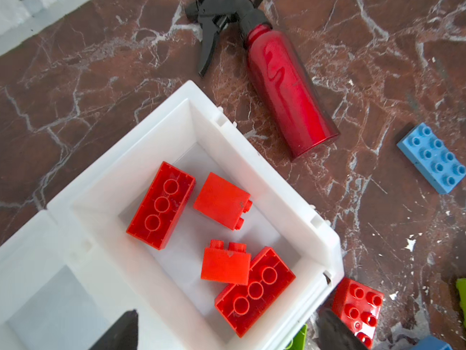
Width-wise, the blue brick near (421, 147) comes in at 3.4 cm.
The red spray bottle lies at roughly 20.8 cm from the camera.
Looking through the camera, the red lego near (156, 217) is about 20.5 cm away.
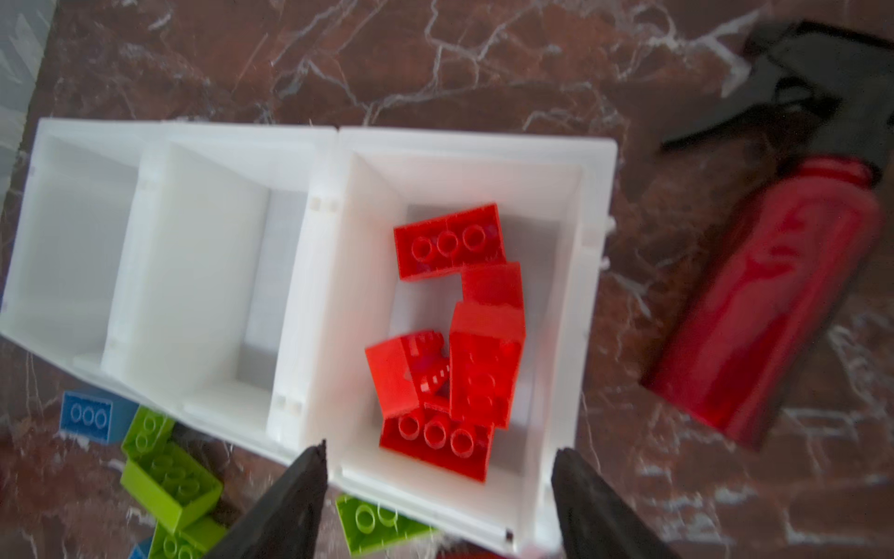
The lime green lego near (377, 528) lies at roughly 19.3 cm from the camera.
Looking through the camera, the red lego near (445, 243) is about 19.0 cm away.
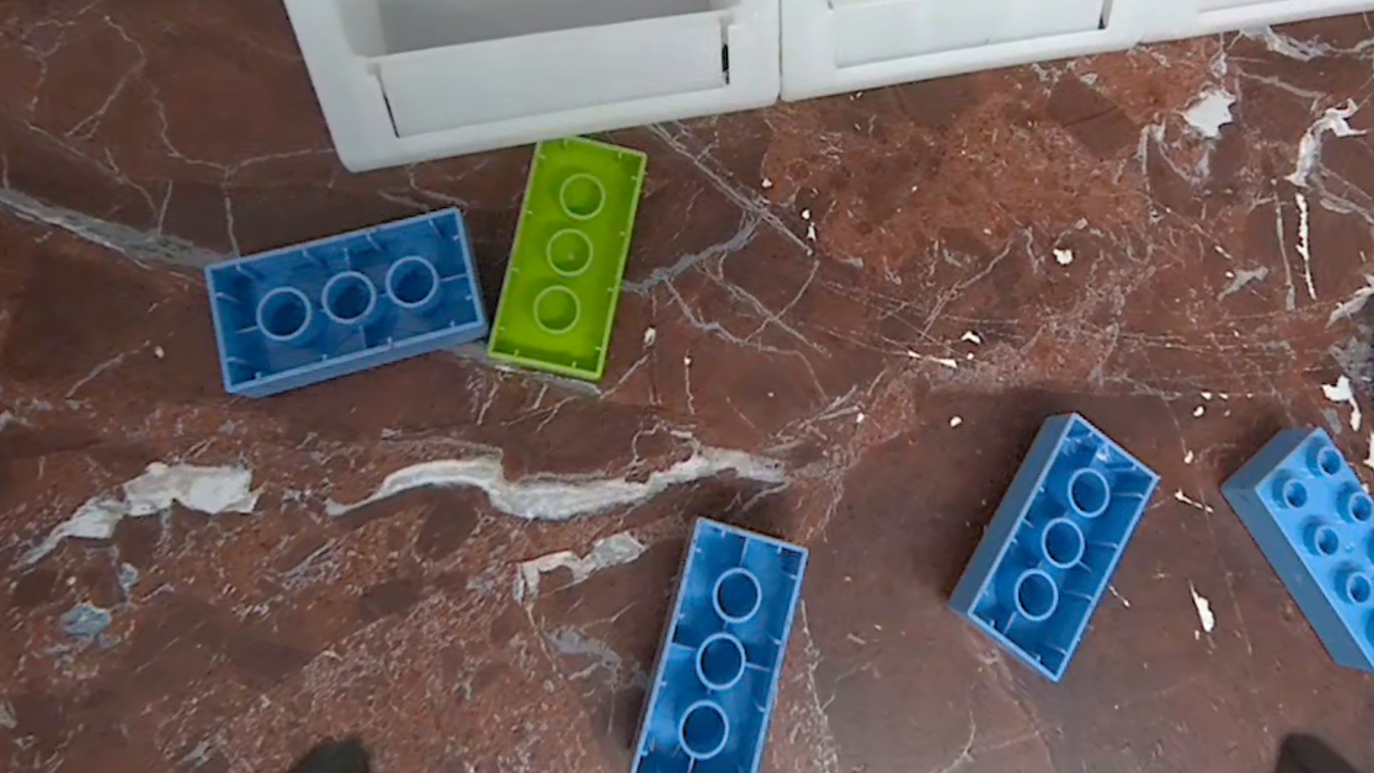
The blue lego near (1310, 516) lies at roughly 30.3 cm from the camera.
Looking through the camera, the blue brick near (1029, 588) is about 28.5 cm away.
